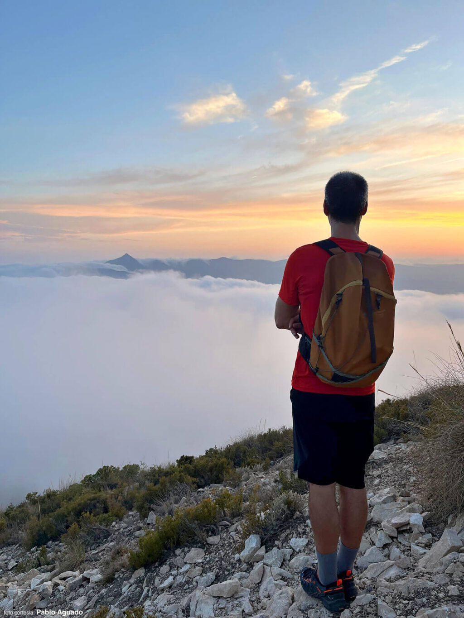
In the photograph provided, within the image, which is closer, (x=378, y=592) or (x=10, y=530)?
(x=378, y=592)

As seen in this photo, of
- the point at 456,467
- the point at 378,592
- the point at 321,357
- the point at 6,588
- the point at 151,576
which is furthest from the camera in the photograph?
the point at 6,588

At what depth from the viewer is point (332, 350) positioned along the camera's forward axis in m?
2.19

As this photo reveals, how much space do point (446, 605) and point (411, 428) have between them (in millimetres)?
3596

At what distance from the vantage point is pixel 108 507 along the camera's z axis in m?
6.94

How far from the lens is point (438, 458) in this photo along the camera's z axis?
349 centimetres

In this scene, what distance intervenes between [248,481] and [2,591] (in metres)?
3.54

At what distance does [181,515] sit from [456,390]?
3269 mm

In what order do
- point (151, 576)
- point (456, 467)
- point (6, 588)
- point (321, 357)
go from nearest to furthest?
point (321, 357) < point (456, 467) < point (151, 576) < point (6, 588)

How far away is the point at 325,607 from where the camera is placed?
2.66 metres

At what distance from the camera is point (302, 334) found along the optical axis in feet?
8.03

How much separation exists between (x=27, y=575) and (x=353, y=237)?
6190mm

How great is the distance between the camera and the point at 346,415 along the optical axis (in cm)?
230

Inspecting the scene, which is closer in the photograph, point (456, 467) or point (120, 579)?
point (456, 467)

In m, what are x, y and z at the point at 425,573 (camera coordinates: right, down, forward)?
(1.35, 1.85, 2.86)

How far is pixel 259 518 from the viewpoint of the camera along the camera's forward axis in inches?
163

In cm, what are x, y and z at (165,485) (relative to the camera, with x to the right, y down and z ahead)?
(-109, 290, 670)

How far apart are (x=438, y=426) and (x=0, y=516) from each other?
881 cm

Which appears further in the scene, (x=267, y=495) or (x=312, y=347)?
(x=267, y=495)

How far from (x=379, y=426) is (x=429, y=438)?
3.04 metres

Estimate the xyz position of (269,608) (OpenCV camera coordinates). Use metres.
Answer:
(0.27, 2.13, 2.90)

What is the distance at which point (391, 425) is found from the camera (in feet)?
20.6

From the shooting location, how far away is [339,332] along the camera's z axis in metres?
2.20
